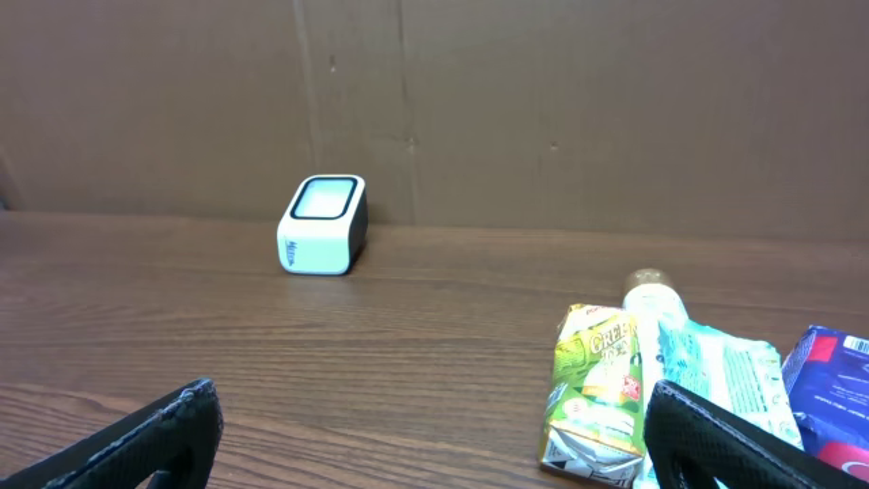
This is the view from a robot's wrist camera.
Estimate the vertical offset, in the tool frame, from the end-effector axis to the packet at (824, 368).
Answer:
11.7 centimeters down
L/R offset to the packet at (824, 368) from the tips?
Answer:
24.9 centimeters to the right
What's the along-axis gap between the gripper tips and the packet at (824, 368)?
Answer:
14.9 centimeters
